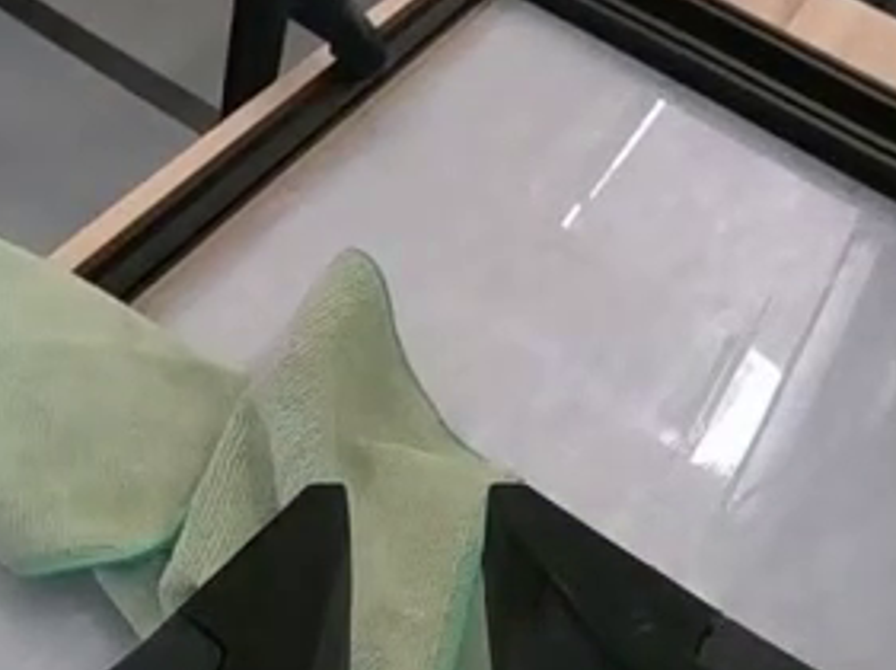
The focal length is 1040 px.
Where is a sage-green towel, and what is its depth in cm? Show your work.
Pixel: (110, 454)
Endpoints: (131, 625), (378, 272)
Size in pixels = sqrt((378 - 131)**2 + (625 - 272)**2) = 431 px
Actual size ~ 16.6 cm
Depth = focal length * actual size / size in pixels = 1040 * 16.6 / 431 = 40.1 cm
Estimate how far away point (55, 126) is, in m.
1.745
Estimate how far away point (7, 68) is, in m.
1.817
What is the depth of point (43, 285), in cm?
40.5
